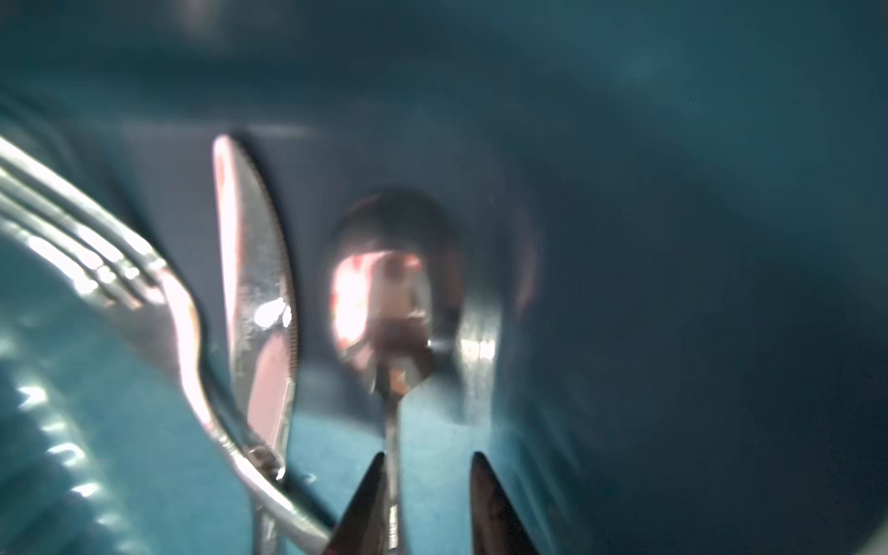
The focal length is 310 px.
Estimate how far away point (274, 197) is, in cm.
7.5
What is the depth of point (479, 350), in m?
0.095
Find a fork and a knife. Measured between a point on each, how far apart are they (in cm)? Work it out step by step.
Fork: pixel (103, 259), depth ≈ 7.5 cm
Knife: pixel (257, 282), depth ≈ 8.1 cm
Offset in the image plane ≈ 3.4 cm
Depth offset = 8.1 - 7.5 = 0.6 cm
Total distance = √(offset in the image plane² + depth offset²) = √(3.4² + 0.6²) = 3.5 cm
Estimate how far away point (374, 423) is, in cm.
10.2
